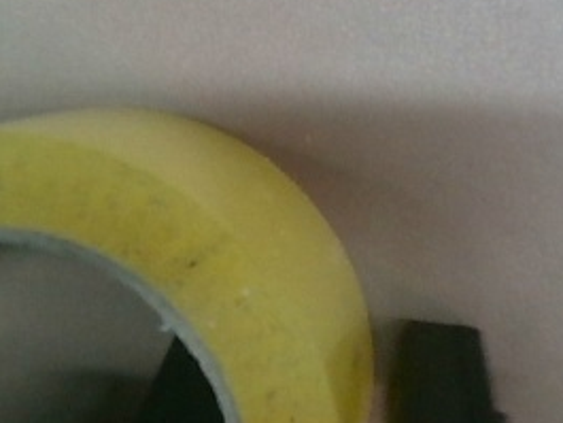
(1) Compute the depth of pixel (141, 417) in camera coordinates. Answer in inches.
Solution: Approx. 5.1 inches.
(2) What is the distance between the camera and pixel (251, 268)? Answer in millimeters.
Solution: Approx. 126 millimeters.
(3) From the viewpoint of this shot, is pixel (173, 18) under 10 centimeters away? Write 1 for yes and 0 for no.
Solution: 0
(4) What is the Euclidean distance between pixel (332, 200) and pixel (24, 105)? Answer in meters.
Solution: Approx. 0.067 meters.
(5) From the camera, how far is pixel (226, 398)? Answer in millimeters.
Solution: Approx. 129 millimeters.
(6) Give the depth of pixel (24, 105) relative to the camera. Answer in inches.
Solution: Approx. 6.9 inches.
